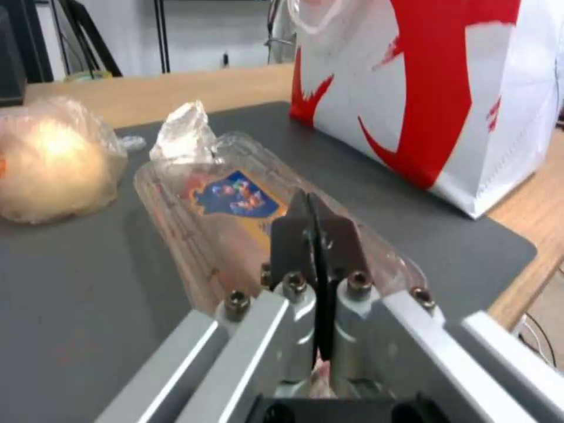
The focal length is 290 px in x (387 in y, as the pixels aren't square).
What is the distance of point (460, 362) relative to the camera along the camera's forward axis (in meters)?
0.063

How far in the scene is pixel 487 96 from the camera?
0.230 metres

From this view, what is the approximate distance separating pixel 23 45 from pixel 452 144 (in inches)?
31.71

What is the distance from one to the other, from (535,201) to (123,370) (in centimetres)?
40.7

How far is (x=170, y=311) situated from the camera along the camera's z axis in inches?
7.14

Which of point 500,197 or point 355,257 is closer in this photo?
point 355,257

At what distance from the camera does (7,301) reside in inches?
6.96

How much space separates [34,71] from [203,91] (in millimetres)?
405

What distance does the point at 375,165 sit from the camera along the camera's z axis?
345 mm

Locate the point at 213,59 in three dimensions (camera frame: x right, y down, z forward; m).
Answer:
(-0.681, -1.151, 2.833)

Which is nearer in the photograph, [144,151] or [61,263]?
[61,263]

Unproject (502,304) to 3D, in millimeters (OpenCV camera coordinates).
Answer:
(160, 50, 204)

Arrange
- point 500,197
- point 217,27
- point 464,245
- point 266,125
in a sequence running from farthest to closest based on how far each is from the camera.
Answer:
point 217,27 > point 266,125 > point 500,197 > point 464,245

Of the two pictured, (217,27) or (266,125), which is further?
(217,27)

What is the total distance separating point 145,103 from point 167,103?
1.36 inches

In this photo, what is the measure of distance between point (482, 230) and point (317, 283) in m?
0.239

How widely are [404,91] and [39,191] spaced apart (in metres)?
0.317

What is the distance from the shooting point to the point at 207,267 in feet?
0.604

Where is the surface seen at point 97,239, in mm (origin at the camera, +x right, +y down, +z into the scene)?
(-145, 16, 222)

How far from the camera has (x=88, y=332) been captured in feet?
0.545

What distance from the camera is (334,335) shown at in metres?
0.094

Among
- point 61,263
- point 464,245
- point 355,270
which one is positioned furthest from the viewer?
point 464,245

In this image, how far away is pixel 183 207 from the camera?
216 millimetres
